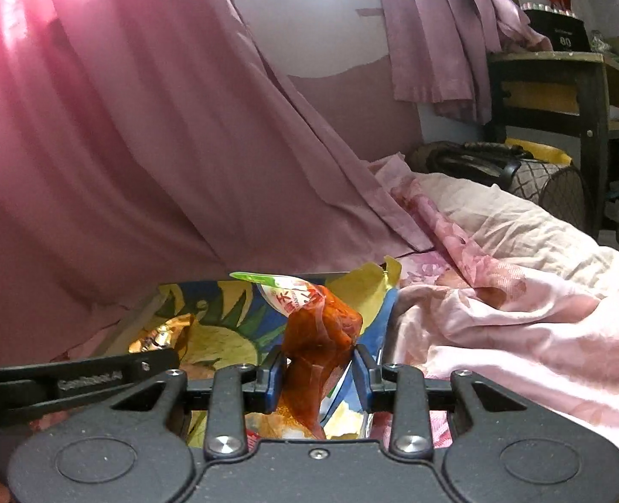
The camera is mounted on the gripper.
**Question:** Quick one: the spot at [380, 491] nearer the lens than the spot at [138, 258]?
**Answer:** yes

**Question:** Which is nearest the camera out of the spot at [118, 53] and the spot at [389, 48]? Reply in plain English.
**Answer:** The closer one is the spot at [118, 53].

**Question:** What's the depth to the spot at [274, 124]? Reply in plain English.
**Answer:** About 469 millimeters from the camera.

